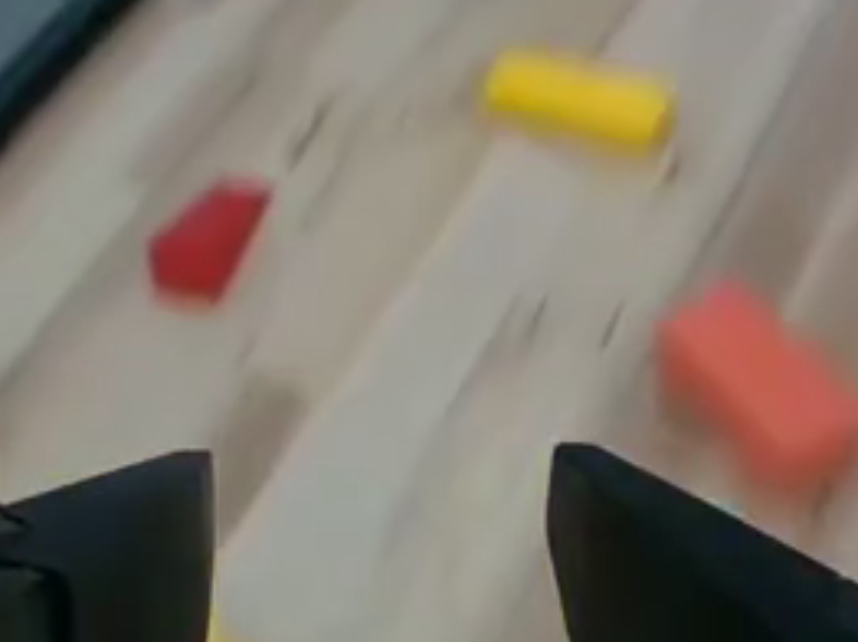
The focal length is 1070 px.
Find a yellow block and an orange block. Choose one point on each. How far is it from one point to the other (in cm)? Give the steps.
Yellow block: pixel (568, 93), depth ≈ 43.3 cm
Orange block: pixel (748, 371), depth ≈ 32.9 cm
Gap in the image plane ≈ 11.1 cm
Depth gap = 43.3 - 32.9 = 10.4 cm
Total distance = sqrt(gap in the image plane^2 + depth gap^2) = sqrt(11.1^2 + 10.4^2) = 15.2 cm
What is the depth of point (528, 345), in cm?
38.8
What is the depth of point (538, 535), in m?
0.347
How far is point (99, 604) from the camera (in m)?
0.071
